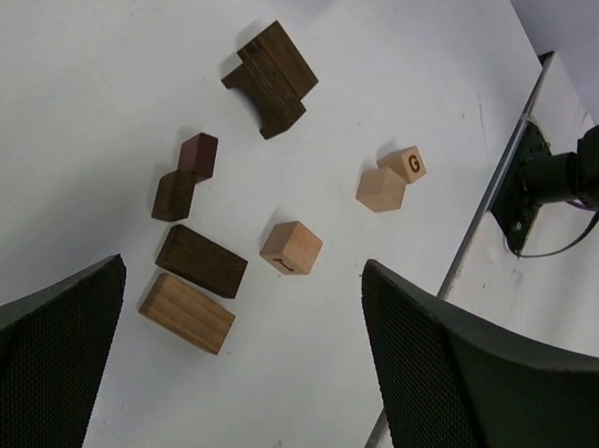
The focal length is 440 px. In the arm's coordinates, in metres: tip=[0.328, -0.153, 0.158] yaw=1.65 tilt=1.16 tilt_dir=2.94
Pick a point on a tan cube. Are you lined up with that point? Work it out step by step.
Tan cube: pixel (292, 247)
Where the gripper would land if it went straight down: (120, 278)
Error right in the picture ~ 0.115 m
Error up in the picture ~ 0.027 m
Picture right, in the arm's axes = (cos(yaw), sin(yaw)) = (cos(1.65), sin(1.65)) = (-0.079, 0.997)
Picture up, in the arm's axes = (-sin(yaw), cos(yaw)) = (-0.997, -0.079)
Move = error right * picture right + error up * picture up = 0.115 * (-0.079, 0.997) + 0.027 * (-0.997, -0.079) = (-0.036, 0.113) m
Goal = tip + move = (0.328, -0.153) + (-0.036, 0.113) = (0.292, -0.040) m
Distance to move = sqrt((-0.036)**2 + 0.113**2) = 0.119 m
Lined up (within 0.02 m)? 0.119 >= 0.02, so no
